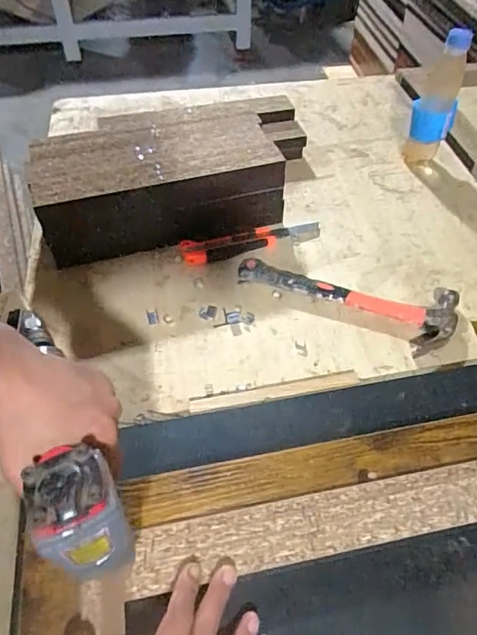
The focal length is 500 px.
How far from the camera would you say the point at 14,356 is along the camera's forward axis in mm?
324

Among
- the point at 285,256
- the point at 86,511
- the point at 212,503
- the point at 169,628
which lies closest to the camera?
the point at 86,511

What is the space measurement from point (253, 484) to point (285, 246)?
0.357 meters

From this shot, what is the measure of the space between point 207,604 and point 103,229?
0.450 m

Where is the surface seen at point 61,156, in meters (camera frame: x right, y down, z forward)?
(-0.230, -0.210, 0.656)

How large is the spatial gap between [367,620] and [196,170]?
0.511 metres

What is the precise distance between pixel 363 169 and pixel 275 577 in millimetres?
650

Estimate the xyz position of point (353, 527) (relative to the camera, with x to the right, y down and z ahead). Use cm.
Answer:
(9.4, 17.3, 40.5)

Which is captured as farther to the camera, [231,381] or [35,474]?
[231,381]

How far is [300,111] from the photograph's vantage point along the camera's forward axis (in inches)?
37.22

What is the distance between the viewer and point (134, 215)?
0.641 m

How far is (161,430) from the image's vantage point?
489 mm

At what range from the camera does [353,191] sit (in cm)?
78.6

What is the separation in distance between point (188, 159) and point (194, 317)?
0.211 metres

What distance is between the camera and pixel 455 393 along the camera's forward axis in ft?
1.675

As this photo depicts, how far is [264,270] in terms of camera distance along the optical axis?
0.632 m

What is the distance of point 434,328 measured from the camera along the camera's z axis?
0.574 meters

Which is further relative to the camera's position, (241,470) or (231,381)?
(231,381)

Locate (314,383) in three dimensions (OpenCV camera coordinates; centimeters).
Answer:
(8.2, 7.0, 53.3)

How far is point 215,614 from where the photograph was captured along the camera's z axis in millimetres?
358

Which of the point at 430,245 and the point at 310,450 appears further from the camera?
the point at 430,245

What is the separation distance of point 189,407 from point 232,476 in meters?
0.101

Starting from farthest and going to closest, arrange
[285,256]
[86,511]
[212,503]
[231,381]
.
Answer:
1. [285,256]
2. [231,381]
3. [212,503]
4. [86,511]
